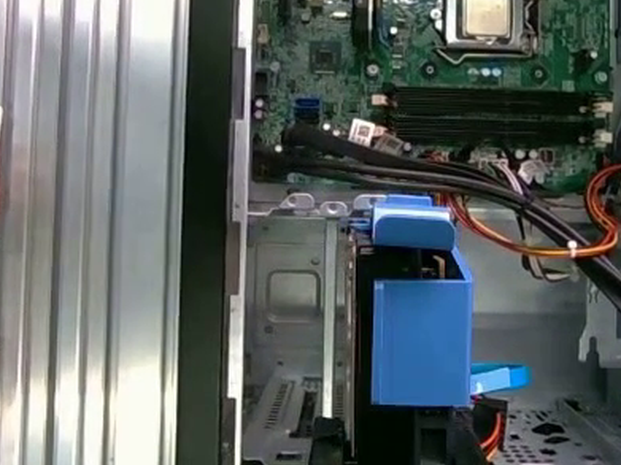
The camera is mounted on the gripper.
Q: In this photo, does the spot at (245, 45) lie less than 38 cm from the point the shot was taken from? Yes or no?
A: yes
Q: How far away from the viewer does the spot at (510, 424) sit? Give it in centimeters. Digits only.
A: 39.6
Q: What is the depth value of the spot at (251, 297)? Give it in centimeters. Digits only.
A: 44.1
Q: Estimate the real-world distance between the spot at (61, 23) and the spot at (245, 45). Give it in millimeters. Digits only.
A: 237
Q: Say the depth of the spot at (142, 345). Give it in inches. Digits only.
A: 17.8
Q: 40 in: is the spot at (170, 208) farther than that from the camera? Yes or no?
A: no
